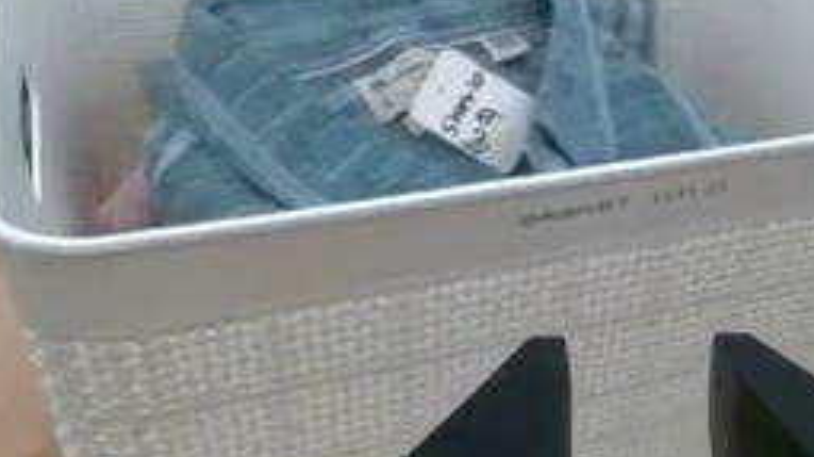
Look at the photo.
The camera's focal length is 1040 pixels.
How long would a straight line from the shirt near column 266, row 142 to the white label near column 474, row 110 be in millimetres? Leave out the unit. 87
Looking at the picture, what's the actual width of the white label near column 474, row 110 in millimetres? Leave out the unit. 33
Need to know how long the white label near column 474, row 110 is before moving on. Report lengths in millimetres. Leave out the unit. 47
